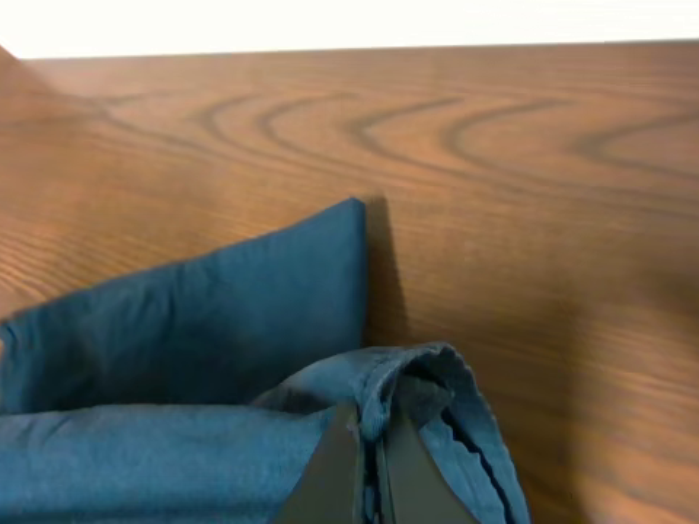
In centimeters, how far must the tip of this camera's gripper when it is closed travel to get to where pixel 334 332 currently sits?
25.1

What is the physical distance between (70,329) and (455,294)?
322mm

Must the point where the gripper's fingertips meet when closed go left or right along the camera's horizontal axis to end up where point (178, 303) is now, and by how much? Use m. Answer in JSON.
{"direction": "left", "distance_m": 0.147}

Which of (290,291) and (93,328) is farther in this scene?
(93,328)

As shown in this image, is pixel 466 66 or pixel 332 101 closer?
pixel 466 66

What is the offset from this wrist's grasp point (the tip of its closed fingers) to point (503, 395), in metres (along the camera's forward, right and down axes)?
(0.195, 0.092, 0.048)

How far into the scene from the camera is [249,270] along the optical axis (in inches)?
15.46

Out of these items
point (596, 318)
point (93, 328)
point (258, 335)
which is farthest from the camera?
point (93, 328)

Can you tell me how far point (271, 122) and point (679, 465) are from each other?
0.427 metres

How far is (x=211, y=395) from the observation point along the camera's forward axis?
36.7 cm

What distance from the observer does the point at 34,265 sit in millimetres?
541

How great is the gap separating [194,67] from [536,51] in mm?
400

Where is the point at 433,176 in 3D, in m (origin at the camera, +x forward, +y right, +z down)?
(0.375, 0.067, -0.068)

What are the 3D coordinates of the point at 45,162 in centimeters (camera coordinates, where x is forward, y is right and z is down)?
(62.5, -39.5, -13.0)

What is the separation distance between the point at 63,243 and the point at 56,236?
0.021 m

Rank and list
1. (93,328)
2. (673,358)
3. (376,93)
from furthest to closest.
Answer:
(376,93) > (93,328) > (673,358)

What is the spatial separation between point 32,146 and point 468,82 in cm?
59.2

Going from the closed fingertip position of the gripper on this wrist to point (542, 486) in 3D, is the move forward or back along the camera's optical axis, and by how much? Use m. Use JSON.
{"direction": "forward", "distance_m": 0.167}

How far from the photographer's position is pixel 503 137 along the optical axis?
36.4 centimetres

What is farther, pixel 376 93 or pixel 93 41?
pixel 93 41

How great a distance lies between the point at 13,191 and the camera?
62.5 cm

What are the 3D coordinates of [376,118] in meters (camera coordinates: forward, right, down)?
(0.425, 0.025, -0.129)

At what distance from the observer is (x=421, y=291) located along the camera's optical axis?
34.0 centimetres

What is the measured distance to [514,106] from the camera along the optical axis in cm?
37.1

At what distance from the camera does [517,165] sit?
0.350 meters

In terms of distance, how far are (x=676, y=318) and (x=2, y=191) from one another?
75.8cm

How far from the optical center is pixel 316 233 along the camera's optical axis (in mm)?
376
